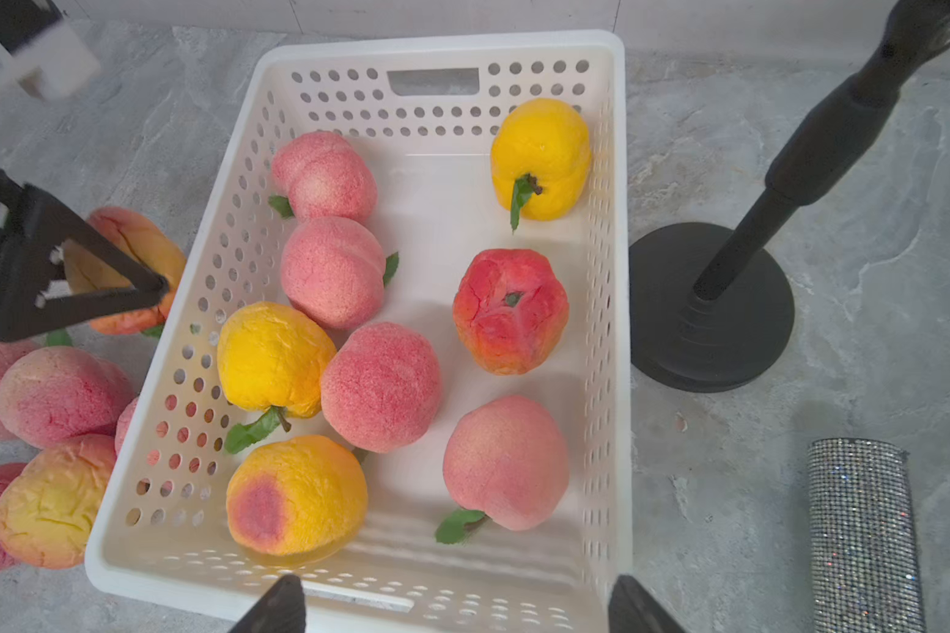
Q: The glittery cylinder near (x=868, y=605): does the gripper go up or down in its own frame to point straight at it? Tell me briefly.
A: Move down.
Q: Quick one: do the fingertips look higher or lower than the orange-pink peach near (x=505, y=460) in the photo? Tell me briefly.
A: The fingertips are lower in the photo.
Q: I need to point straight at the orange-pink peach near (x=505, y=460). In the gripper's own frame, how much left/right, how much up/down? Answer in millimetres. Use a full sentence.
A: The gripper should go 24 mm to the right and 47 mm down.
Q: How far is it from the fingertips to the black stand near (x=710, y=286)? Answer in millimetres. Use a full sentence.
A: The straight-line distance between the gripper tips and the black stand near (x=710, y=286) is 239 mm.
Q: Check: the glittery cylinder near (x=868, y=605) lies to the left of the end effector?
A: no
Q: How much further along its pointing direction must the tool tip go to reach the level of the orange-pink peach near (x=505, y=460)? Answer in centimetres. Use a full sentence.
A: In the pointing direction, the distance still to close between the jaws and the orange-pink peach near (x=505, y=460) is 10.0 cm.
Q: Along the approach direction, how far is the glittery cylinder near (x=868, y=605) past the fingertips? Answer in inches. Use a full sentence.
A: In the gripper's forward direction, the gap from the tips to the glittery cylinder near (x=868, y=605) measures 2.5 in.
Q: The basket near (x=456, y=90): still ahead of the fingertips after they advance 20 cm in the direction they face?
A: yes
